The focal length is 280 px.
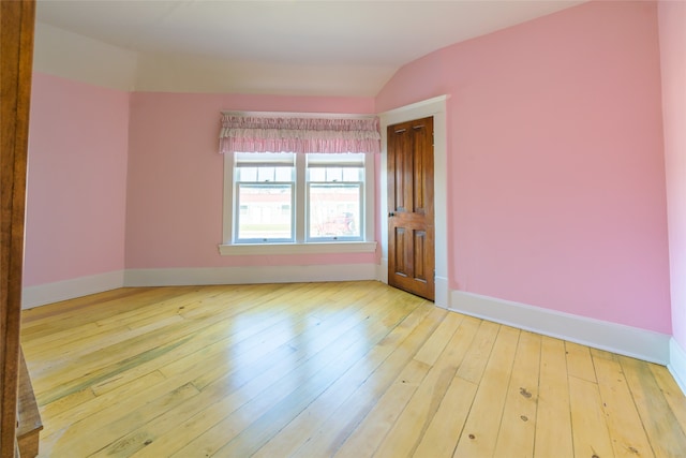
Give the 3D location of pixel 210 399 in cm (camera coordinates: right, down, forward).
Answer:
(-67, 87, 143)

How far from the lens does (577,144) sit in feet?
6.72

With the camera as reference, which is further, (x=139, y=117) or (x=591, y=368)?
(x=139, y=117)

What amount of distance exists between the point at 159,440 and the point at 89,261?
2702mm

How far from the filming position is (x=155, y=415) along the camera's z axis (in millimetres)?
1317

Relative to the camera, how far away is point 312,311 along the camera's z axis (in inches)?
102

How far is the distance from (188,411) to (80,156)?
2980 millimetres

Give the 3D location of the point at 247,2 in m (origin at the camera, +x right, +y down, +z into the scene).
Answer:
(-0.73, -1.71, 2.12)

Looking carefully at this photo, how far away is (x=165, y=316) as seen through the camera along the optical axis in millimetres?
2432

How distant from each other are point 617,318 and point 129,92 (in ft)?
16.4

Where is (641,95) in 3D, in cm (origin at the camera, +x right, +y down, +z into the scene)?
(196, -87, 184)

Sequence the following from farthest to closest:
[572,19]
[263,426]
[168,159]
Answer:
[168,159]
[572,19]
[263,426]

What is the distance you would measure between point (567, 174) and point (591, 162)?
15 cm

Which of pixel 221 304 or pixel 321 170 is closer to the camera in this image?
pixel 221 304

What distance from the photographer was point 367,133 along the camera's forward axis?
340 cm

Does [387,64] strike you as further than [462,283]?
Yes

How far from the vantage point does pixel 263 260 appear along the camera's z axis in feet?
11.3

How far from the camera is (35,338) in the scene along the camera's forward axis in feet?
6.62

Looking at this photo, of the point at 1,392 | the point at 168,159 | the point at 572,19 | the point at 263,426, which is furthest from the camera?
the point at 168,159

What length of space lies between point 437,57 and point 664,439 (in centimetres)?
306

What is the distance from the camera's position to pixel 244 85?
10.7ft

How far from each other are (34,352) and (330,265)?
8.37 feet

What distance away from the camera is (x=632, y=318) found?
6.19 feet
